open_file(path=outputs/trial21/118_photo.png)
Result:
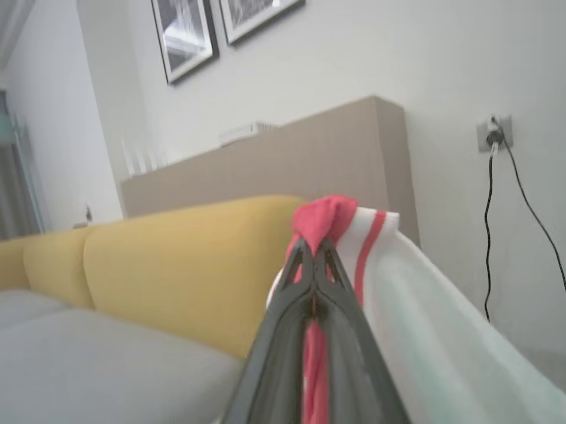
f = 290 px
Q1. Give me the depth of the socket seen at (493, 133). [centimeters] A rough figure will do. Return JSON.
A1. {"answer_cm": 77}

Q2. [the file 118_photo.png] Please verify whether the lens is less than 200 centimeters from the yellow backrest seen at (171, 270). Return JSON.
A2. {"answer": true}

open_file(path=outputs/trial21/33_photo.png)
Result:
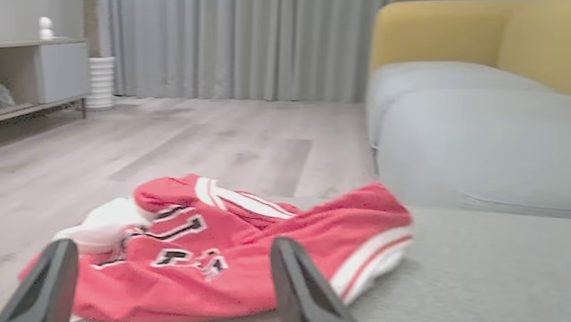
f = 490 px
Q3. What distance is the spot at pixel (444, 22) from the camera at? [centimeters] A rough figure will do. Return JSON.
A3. {"answer_cm": 291}

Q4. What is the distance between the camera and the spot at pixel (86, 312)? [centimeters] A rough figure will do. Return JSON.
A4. {"answer_cm": 30}

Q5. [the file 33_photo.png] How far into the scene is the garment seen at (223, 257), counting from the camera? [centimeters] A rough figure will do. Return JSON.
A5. {"answer_cm": 36}

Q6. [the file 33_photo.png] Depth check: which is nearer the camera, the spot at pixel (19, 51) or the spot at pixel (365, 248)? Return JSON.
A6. {"answer": "spot at pixel (365, 248)"}

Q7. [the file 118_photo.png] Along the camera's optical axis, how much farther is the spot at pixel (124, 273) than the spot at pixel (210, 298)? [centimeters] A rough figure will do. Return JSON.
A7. {"answer_cm": 33}

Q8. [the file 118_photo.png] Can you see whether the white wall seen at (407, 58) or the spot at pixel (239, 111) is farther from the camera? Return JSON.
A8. {"answer": "spot at pixel (239, 111)"}

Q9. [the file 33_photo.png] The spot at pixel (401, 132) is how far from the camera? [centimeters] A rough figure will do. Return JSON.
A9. {"answer_cm": 132}

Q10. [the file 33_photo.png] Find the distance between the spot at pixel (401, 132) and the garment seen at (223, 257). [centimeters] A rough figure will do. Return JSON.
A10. {"answer_cm": 103}

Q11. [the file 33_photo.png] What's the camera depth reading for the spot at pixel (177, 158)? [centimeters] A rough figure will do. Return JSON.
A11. {"answer_cm": 219}

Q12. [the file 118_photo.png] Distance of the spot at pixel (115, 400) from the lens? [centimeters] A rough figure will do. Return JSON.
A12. {"answer_cm": 54}

